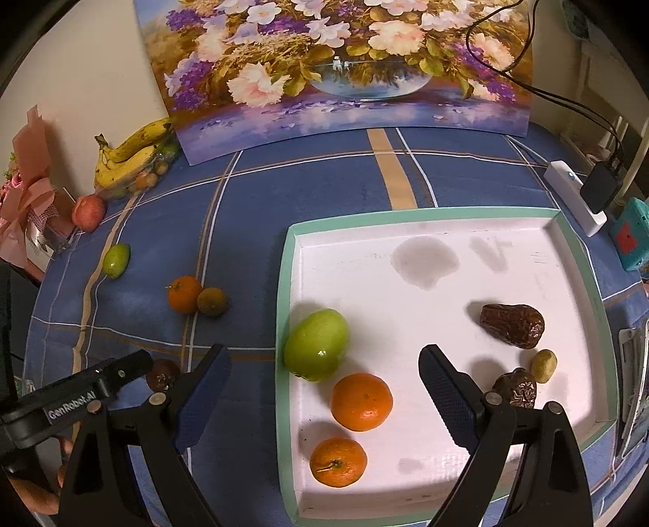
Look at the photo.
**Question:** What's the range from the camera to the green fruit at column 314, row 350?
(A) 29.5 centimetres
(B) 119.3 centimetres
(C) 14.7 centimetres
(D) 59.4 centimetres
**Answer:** (C) 14.7 centimetres

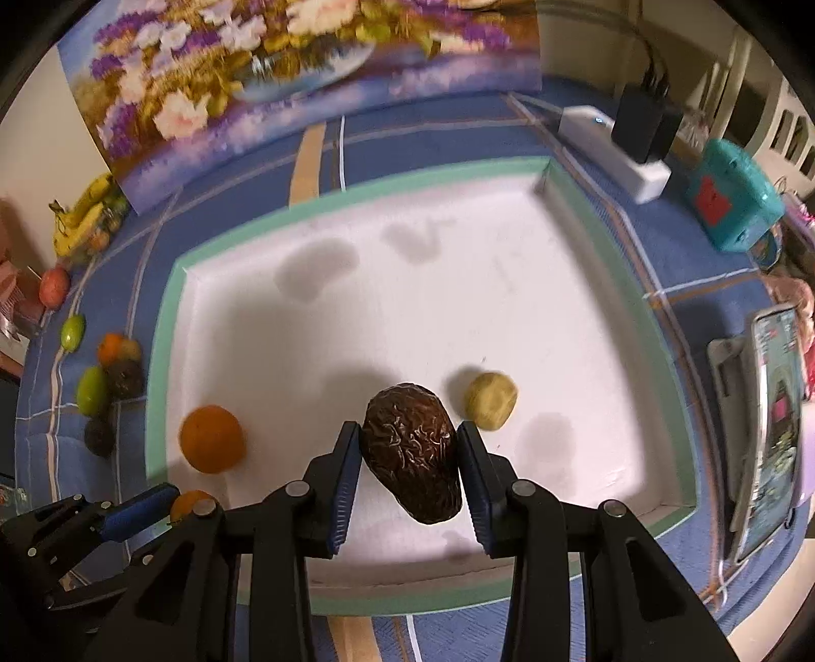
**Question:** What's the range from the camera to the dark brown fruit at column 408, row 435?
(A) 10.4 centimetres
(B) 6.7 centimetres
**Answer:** (A) 10.4 centimetres

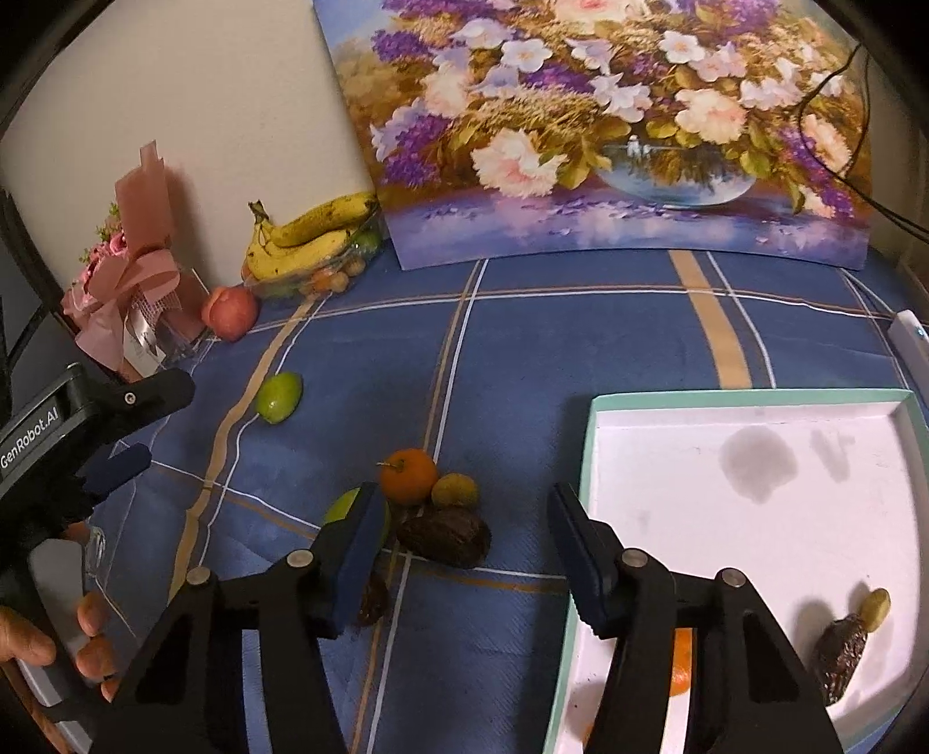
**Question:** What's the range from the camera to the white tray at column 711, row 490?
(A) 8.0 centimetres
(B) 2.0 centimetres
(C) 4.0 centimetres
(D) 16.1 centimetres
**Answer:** (D) 16.1 centimetres

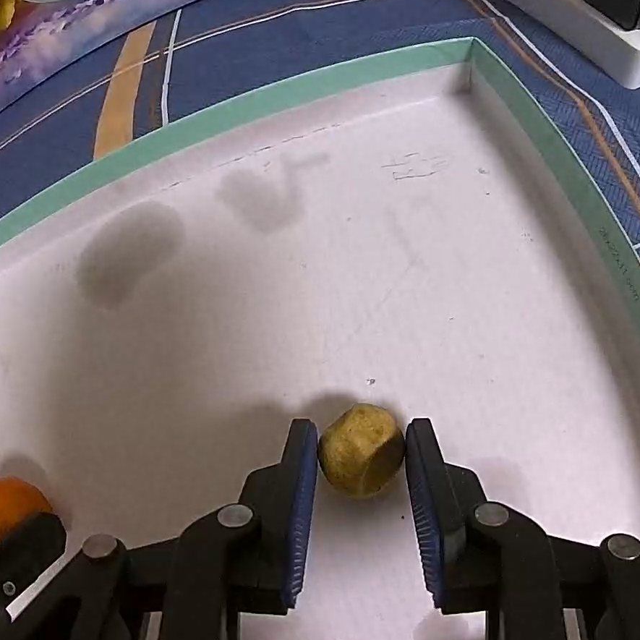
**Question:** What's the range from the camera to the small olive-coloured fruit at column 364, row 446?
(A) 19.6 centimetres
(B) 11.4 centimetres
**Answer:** (B) 11.4 centimetres

